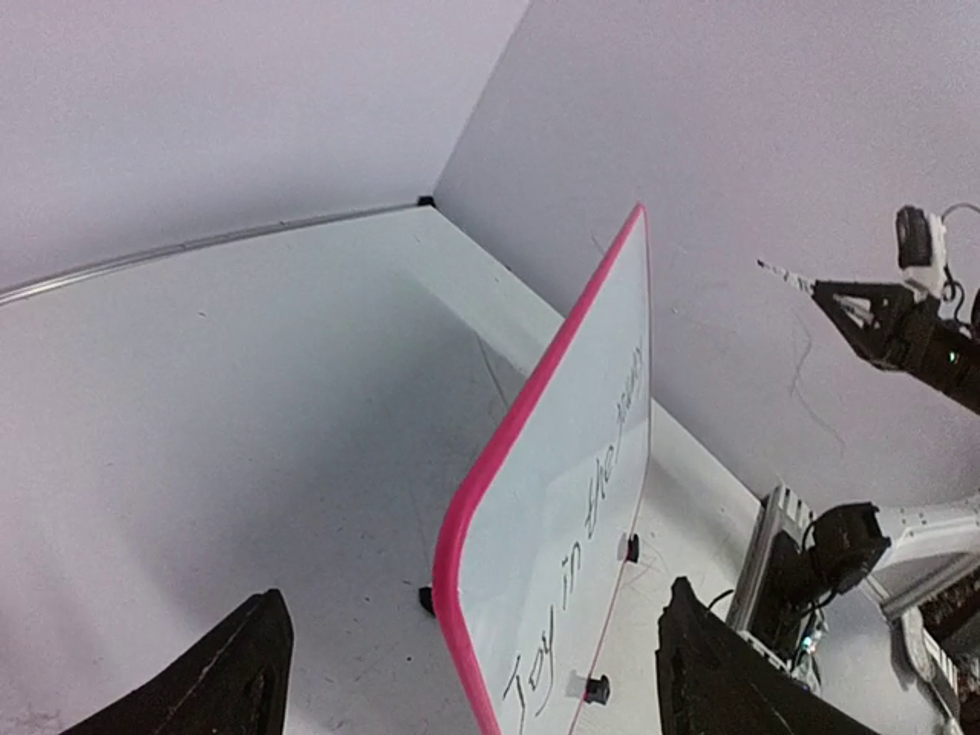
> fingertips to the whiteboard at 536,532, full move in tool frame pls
2.1 centimeters to the right; 4.8 centimeters down; 7.5 centimeters forward
